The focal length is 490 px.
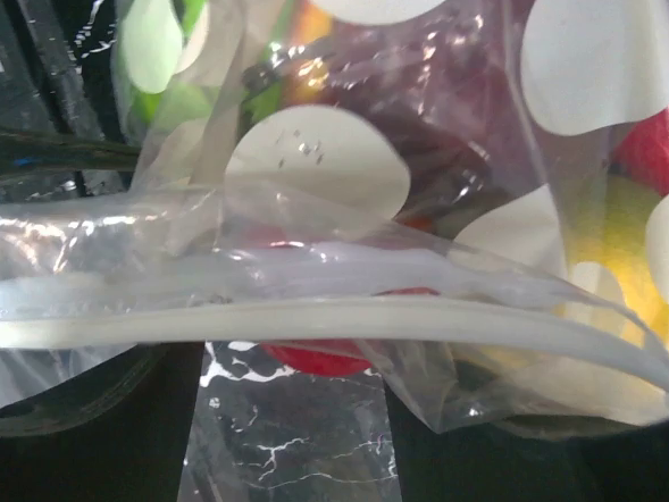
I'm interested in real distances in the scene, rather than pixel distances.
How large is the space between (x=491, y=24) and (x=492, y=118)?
0.020m

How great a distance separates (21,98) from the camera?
0.830ft

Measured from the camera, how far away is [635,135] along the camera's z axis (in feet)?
0.353

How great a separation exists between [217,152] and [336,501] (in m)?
0.210

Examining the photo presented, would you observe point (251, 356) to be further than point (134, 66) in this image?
Yes

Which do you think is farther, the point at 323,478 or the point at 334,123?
the point at 323,478

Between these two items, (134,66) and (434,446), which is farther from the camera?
(134,66)

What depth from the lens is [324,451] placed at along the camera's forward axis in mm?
250

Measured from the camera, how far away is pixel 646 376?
0.354ft

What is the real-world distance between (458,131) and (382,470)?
18.8 cm

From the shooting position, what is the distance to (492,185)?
110 mm

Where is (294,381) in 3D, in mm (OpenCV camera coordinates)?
(-20, 65, 244)

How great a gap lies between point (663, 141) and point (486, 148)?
0.115ft

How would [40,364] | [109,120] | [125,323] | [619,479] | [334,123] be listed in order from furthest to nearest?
[40,364]
[109,120]
[334,123]
[125,323]
[619,479]

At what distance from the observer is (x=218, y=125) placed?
0.388ft

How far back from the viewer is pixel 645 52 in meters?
0.104

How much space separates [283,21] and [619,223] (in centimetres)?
8.7

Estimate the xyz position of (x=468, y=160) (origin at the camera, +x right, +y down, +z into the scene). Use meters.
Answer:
(0.029, -0.020, 0.110)

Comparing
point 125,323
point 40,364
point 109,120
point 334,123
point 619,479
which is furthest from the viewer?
point 40,364

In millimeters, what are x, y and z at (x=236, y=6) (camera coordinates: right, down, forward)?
(-23, -58, 116)

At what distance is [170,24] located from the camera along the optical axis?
12.6cm

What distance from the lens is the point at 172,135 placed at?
0.122m

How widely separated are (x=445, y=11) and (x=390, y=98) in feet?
0.068
